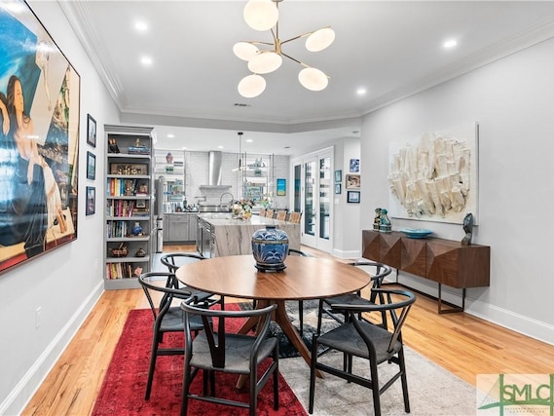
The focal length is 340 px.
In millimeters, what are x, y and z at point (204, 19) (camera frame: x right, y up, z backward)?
(-629, 1634, -2975)

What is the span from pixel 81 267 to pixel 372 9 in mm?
3520

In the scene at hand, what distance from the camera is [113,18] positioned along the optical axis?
9.58 ft

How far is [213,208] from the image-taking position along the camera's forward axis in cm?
975

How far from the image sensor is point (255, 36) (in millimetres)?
3315

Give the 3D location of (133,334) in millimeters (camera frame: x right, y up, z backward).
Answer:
(-1271, -1122, -3011)

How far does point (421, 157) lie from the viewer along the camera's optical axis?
443 centimetres

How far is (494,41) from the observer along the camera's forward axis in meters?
3.45

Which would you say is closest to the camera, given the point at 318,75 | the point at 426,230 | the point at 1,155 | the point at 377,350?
the point at 1,155

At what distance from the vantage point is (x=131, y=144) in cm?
485

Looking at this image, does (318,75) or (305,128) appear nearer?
(318,75)

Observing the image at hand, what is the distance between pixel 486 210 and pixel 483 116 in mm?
1002

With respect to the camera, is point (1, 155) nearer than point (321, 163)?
Yes

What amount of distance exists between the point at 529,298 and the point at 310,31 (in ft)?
10.5

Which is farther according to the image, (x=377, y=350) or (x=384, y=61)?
(x=384, y=61)

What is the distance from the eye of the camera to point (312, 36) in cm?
247

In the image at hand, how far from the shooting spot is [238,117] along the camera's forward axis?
633 cm

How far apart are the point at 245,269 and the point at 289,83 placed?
9.81ft

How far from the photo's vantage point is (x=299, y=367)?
2.47 m

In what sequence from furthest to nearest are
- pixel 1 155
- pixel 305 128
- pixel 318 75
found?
pixel 305 128
pixel 318 75
pixel 1 155

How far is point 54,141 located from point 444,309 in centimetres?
409

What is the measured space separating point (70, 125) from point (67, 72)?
40cm

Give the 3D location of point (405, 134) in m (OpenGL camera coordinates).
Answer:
(1.78, 1.02, -4.86)
